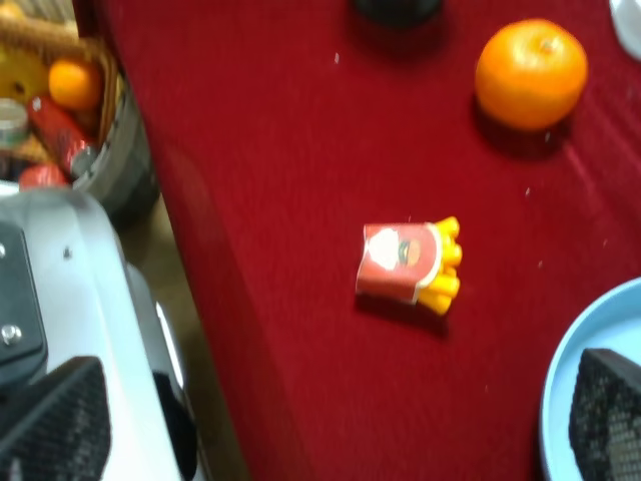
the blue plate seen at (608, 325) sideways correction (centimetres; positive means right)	17.7
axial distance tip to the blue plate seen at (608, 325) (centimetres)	22.0
